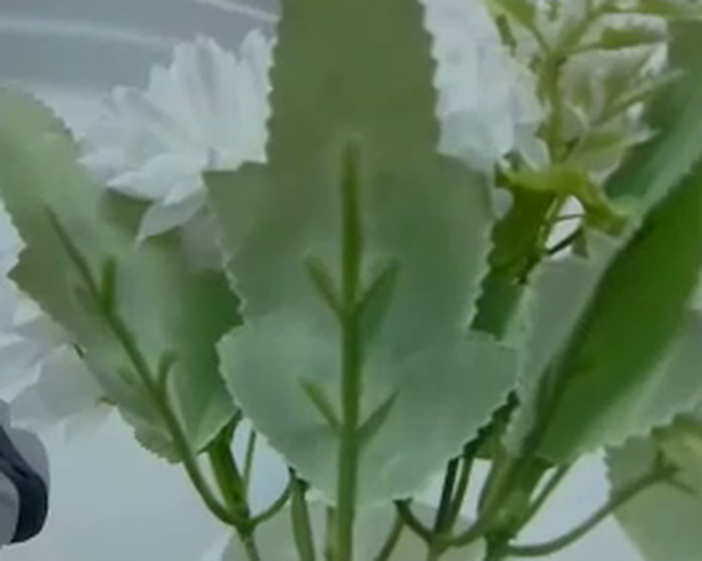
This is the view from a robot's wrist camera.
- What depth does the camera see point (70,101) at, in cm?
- About 83.1 cm.
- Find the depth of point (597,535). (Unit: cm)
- About 30.1 cm.
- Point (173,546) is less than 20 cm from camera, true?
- No.
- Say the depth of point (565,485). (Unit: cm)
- About 34.8 cm.
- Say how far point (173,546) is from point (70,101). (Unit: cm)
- About 96.1 cm.
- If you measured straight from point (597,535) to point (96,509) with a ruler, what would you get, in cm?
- About 59.9 cm.
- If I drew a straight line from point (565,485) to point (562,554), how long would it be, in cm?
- About 7.8 cm.
